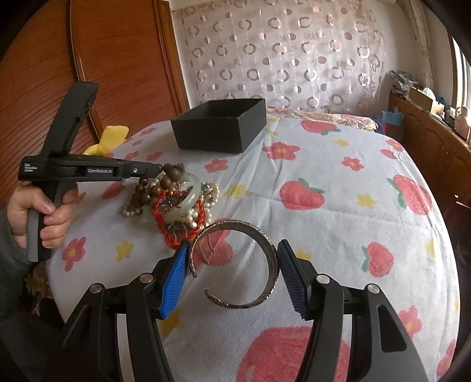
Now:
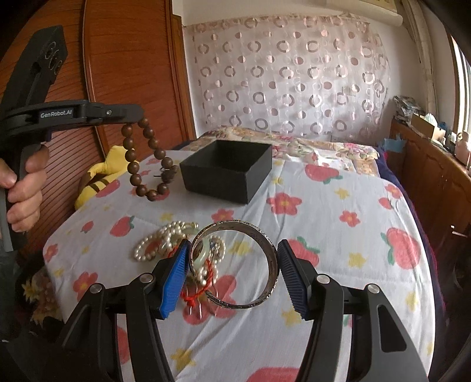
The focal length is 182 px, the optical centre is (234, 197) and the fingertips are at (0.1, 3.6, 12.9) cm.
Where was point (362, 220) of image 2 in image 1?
[366, 166]
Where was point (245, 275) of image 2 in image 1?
[242, 216]
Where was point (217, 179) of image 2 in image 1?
[209, 129]
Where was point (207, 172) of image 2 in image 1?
[198, 124]
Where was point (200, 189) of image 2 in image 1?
[192, 145]
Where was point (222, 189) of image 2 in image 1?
[214, 139]
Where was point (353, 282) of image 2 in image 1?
[365, 223]
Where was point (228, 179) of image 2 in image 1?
[221, 128]
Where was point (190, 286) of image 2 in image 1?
[179, 231]
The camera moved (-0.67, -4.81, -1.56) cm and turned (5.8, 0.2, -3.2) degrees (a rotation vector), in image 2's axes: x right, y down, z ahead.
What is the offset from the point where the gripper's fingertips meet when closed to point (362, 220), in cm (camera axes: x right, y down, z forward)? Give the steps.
Match in image 1: (366, 166)
Lens distortion: too large to triangulate
Depth by eye ≈ 22.4 cm
Right of the camera ≈ 19.3 cm
Down from the camera ≈ 3.5 cm
From the fingertips = (right, down, depth) − fingertips = (19.3, 3.5, 22.4) − (0.1, 3.6, 12.9) = (19.2, -0.1, 9.5) cm
Would the fingertips close on that exact spot? no
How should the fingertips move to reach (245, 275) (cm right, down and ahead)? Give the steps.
Match in image 1: (242, 216)
Lens distortion: too large to triangulate
Depth by eye ≈ 18.4 cm
Right of the camera ≈ 1.1 cm
Down from the camera ≈ 8.4 cm
From the fingertips = (right, down, depth) − fingertips = (1.1, 8.4, 18.4) − (0.1, 3.6, 12.9) = (1.0, 4.8, 5.5) cm
Would the fingertips close on that exact spot? no
